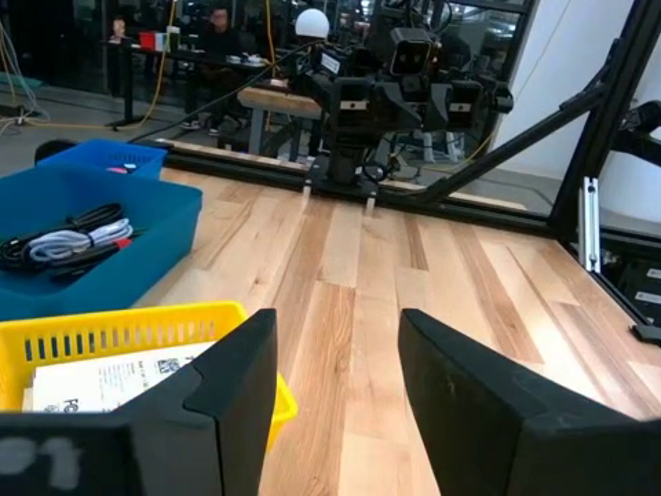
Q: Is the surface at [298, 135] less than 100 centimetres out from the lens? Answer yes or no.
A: No
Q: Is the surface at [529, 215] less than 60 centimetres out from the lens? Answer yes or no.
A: No
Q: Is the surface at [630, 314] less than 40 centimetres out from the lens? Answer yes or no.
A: No
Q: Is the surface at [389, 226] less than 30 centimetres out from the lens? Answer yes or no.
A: No
